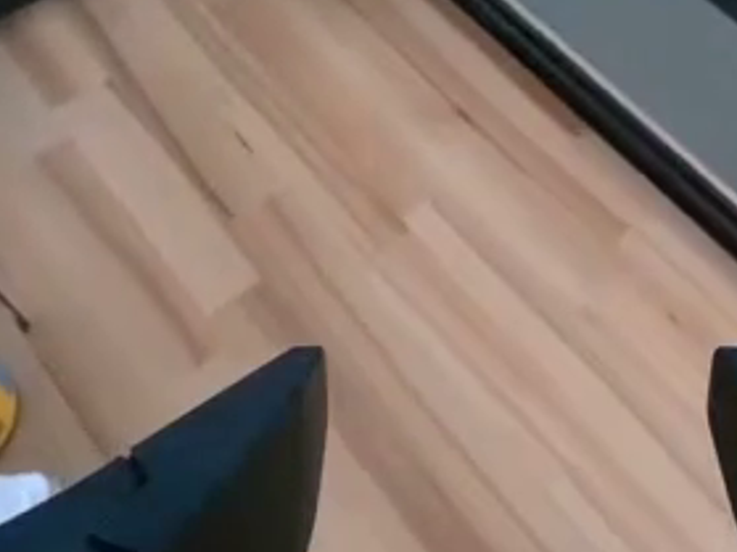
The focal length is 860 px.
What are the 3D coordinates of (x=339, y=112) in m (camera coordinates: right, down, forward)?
(-0.019, -0.119, 0.626)

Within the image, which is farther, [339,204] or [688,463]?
[339,204]

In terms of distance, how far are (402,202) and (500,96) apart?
11.7cm

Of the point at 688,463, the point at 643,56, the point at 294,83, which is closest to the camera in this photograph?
the point at 688,463

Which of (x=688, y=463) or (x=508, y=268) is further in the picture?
(x=508, y=268)

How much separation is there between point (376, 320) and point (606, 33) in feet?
4.716

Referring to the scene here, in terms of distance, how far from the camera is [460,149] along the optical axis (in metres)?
0.608

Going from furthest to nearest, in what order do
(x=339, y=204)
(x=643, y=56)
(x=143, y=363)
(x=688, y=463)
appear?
(x=643, y=56) → (x=339, y=204) → (x=143, y=363) → (x=688, y=463)

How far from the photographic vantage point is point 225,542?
74 mm

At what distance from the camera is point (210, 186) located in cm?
60.0

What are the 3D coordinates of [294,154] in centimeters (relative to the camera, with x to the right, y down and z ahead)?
(-5.0, -8.6, 61.1)

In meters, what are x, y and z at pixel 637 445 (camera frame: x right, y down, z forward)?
(0.161, 0.101, 0.507)

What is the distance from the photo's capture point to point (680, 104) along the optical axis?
168.9cm

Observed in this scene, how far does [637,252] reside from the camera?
0.566 meters

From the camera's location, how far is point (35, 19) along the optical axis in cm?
67.5

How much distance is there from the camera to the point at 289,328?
1.805ft

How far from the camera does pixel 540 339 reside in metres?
0.541

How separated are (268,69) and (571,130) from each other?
22.9cm

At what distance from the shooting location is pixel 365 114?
62.4 cm

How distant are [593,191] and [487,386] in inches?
6.43

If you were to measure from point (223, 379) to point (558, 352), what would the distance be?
0.678 ft

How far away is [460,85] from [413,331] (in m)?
0.201

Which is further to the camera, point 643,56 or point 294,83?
point 643,56
